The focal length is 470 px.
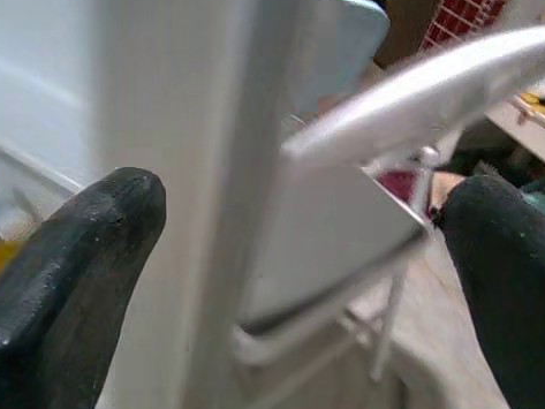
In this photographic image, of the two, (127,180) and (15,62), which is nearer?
(127,180)

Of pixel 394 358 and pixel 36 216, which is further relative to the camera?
pixel 394 358

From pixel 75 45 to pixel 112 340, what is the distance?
25.6 cm

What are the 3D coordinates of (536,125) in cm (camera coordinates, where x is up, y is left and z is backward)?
(19.4, -64.2, -114.0)

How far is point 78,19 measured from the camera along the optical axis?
0.896 ft

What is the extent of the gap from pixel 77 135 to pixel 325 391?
2.449 feet

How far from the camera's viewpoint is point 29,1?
288mm

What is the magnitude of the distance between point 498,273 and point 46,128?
287 mm

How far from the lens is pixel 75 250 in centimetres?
6.7

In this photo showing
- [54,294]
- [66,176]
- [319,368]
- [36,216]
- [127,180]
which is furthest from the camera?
[319,368]

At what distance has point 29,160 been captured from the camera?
273mm

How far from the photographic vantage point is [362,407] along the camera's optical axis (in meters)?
0.89

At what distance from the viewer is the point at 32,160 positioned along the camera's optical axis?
273mm

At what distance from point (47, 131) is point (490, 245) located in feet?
0.93

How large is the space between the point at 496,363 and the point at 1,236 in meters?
0.43

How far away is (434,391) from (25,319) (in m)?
1.02

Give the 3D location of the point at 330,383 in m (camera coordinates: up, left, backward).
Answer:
(-0.336, -0.108, -0.903)

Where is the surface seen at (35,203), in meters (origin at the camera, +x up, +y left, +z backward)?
(0.001, 0.202, -0.393)

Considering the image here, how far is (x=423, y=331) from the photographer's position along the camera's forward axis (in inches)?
41.20

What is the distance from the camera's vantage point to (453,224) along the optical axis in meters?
0.10

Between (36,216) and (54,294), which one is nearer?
(54,294)

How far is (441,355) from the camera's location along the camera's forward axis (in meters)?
1.01

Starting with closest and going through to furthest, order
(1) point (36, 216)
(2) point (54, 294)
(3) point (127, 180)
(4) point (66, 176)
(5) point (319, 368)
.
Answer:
(2) point (54, 294) → (3) point (127, 180) → (4) point (66, 176) → (1) point (36, 216) → (5) point (319, 368)
